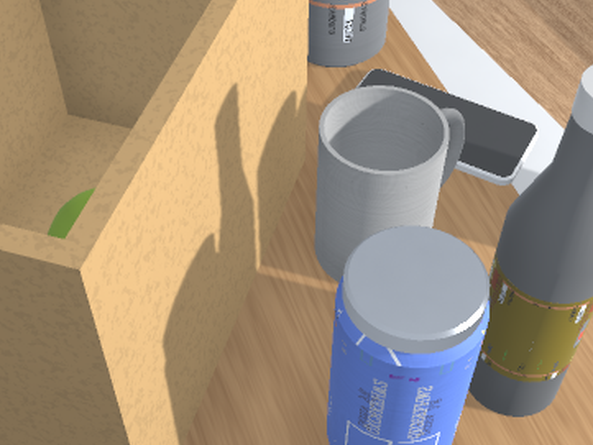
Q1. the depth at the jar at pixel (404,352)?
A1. 41.1 centimetres

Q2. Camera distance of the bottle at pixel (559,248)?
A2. 43.6 centimetres

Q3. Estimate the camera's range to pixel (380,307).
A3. 41.2 centimetres

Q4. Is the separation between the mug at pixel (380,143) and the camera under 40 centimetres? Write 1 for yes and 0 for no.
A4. 0

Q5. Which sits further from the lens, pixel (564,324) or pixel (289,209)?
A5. pixel (289,209)

